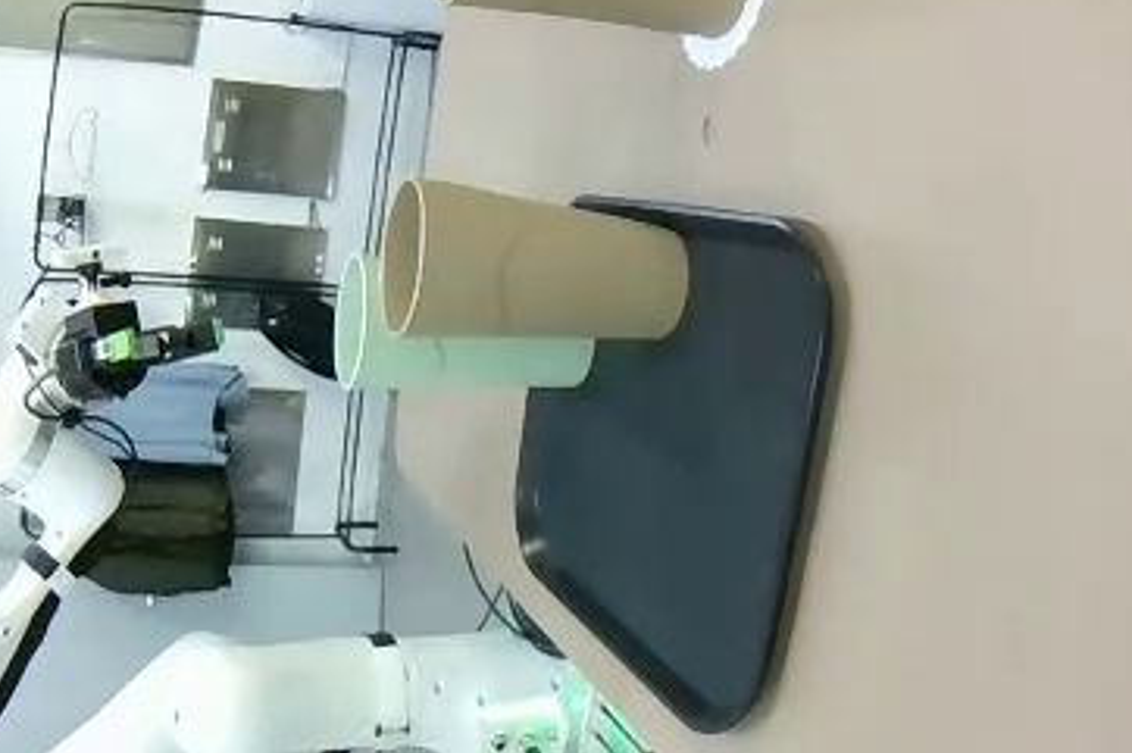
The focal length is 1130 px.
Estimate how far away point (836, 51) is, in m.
0.49
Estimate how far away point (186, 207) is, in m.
3.99
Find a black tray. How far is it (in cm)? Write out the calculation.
Position in the image: (661, 495)
Opposite edges: (626, 664), (716, 214)
Span in pixels = √((716 - 626)² + (664 - 214)²) = 459 px
Real span ≈ 26.3 cm
Distance = focal length · real span / span in pixels = 1130 · 26.3 / 459 = 64.7 cm
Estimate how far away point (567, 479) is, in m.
0.77
